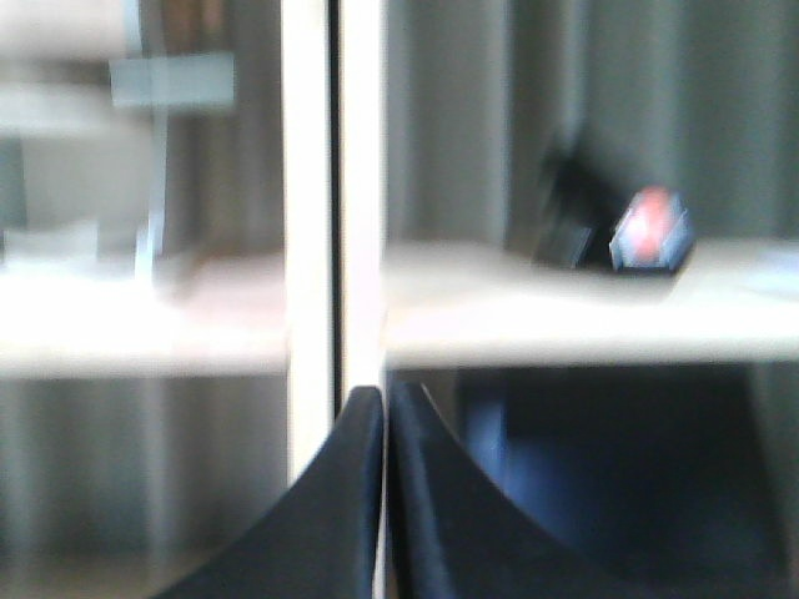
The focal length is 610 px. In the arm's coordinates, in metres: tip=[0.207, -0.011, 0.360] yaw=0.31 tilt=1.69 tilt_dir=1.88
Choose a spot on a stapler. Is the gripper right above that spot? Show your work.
Stapler: at (631, 235)
Where the gripper would land: (384, 425)
Gap right in the picture ≈ 0.150 m
Gap up in the picture ≈ 0.246 m
Picture right, in the arm's axes = (cos(yaw), sin(yaw)) = (cos(0.31), sin(0.31)) = (0.952, 0.305)
Picture up, in the arm's axes = (-sin(yaw), cos(yaw)) = (-0.305, 0.952)
Move = gap right * picture right + gap up * picture up = 0.150 * (0.952, 0.305) + 0.246 * (-0.305, 0.952) = (0.068, 0.280) m
Target = tip + move = (0.207, -0.011) + (0.068, 0.280) = (0.275, 0.269) m
Distance to move = sqrt(0.068^2 + 0.280^2) = 0.288 m
Lined up (within 0.02 m)? 0.288 >= 0.02, so no
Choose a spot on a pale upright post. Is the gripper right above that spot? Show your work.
Pale upright post: at (312, 187)
Where the gripper would land: (384, 425)
Gap right in the picture ≈ -0.029 m
Gap up in the picture ≈ 0.167 m
Picture right, in the arm's axes = (cos(yaw), sin(yaw)) = (cos(0.31), sin(0.31)) = (0.952, 0.305)
Picture up, in the arm's axes = (-sin(yaw), cos(yaw)) = (-0.305, 0.952)
Move = gap right * picture right + gap up * picture up = -0.029 * (0.952, 0.305) + 0.167 * (-0.305, 0.952) = (-0.079, 0.150) m
Target = tip + move = (0.207, -0.011) + (-0.079, 0.150) = (0.128, 0.139) m
Distance to move = sqrt((-0.079)^2 + 0.150^2) = 0.170 m
Lined up (within 0.02 m)? 0.170 >= 0.02, so no
